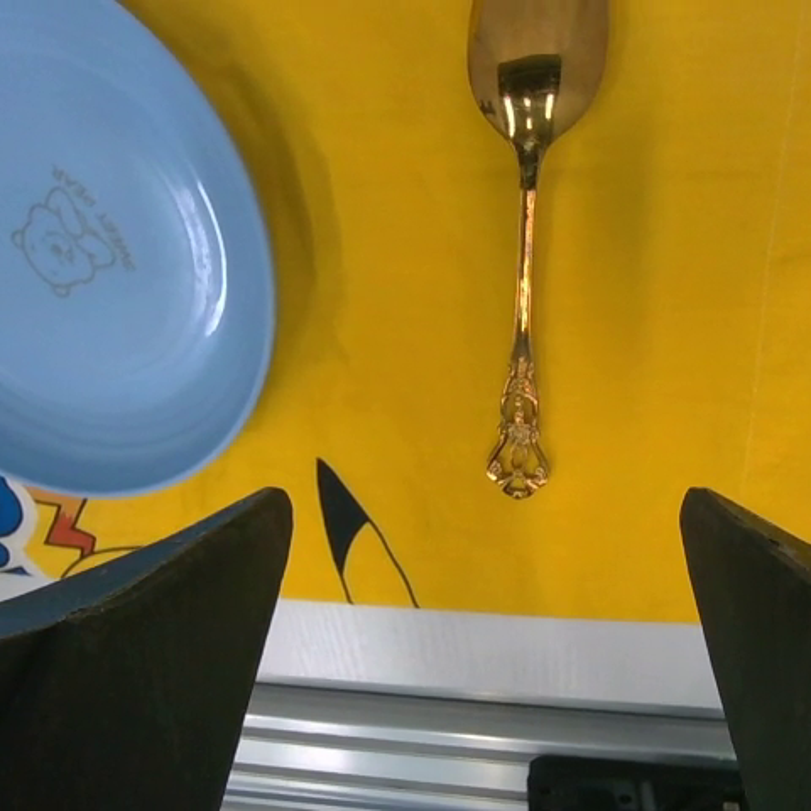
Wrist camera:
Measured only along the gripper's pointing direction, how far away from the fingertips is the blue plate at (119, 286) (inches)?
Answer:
5.0 inches
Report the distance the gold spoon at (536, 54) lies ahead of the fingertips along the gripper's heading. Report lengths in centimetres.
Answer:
13.5 centimetres
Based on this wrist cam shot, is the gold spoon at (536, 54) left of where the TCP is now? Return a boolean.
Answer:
False
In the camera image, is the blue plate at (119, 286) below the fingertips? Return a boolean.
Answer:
False
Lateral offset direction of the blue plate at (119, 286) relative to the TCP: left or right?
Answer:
Left
